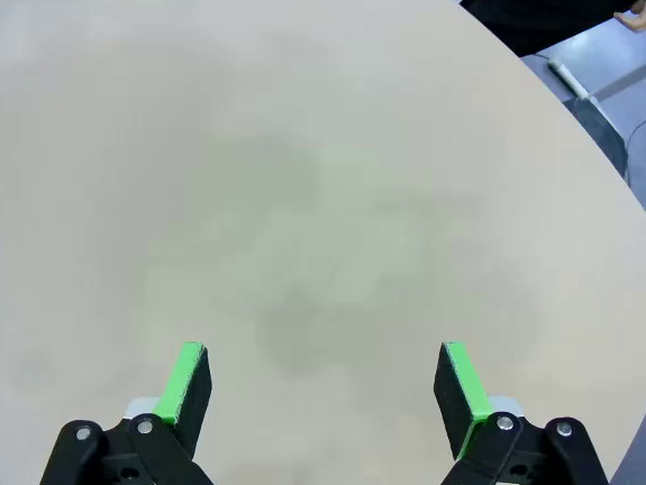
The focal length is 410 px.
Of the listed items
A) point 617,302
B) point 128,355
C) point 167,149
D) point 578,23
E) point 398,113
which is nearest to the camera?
point 128,355

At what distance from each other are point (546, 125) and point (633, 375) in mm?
271

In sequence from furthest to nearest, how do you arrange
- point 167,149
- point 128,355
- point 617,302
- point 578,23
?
1. point 578,23
2. point 617,302
3. point 167,149
4. point 128,355

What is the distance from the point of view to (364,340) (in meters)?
0.265

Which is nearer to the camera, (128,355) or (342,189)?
(128,355)

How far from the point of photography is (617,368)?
31.3 cm

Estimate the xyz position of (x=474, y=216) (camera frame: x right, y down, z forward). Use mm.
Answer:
(115, -20, 295)

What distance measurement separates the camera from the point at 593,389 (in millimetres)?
303

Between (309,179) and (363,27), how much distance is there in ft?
0.463

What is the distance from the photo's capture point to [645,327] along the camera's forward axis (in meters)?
0.329

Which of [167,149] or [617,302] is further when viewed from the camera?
[617,302]

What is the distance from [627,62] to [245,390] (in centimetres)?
249.4

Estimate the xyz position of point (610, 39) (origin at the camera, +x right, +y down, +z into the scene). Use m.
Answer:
(1.591, -1.118, 1.635)

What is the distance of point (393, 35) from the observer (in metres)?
0.303

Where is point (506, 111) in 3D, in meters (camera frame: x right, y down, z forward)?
(0.159, -0.114, 0.317)

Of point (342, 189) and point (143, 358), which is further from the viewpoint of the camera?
point (342, 189)

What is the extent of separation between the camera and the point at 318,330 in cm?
26.0

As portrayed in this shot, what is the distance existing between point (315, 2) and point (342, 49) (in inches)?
2.02

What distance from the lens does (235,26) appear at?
0.276m

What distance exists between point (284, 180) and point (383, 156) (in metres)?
0.074

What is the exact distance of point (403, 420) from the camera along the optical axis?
264mm

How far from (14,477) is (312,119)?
1.148 feet

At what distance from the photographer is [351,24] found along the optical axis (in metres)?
0.297
